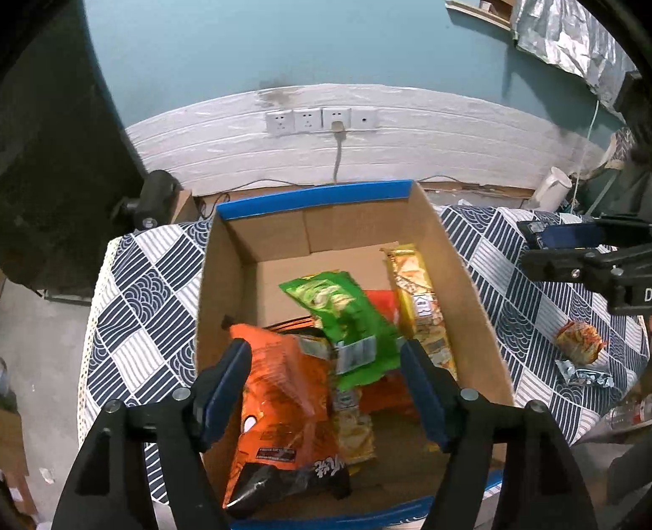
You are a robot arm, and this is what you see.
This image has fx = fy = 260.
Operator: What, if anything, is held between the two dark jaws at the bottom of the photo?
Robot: Nothing clearly; they are open
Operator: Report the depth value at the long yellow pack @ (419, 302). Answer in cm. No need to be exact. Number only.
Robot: 25
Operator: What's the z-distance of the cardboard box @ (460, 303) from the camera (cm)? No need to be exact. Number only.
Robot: 21
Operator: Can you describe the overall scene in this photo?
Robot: An open cardboard box with blue edges sits on a table covered by a patterned navy and white cloth, with colourful snack-like packets inside it. Dark gripper jaws reach in from the bottom, and another robotic arm is visible at the right. Behind the table is a blue-green wall with a white brick-textured band and a row of sockets.
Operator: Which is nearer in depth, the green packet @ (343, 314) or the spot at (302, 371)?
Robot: spot at (302, 371)
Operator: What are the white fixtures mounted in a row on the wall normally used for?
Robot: Supplying electrical power to plugged-in devices
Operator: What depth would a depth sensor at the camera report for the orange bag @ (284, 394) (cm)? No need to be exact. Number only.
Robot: 16
